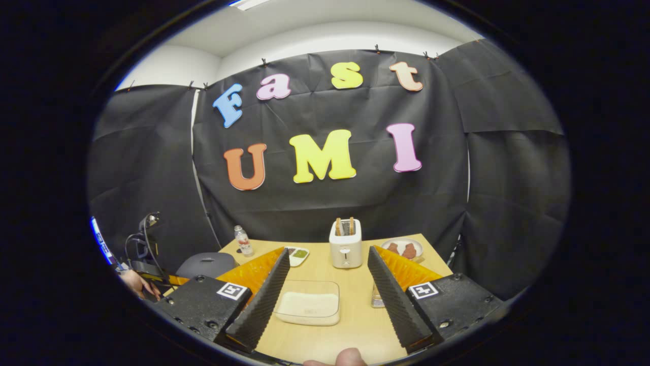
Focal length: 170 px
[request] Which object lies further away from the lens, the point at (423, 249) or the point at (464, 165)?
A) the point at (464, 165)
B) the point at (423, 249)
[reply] A)
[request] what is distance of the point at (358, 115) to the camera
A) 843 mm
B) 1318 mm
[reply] A)
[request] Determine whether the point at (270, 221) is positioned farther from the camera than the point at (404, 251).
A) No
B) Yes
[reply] B)
